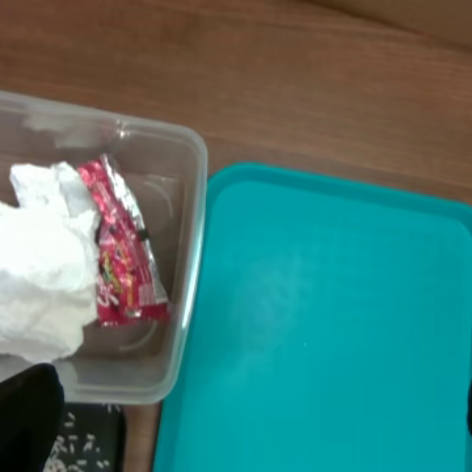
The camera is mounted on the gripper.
Is the red wrapper at 130,290 inside 20 cm of the manipulator's finger tips?
=> No.
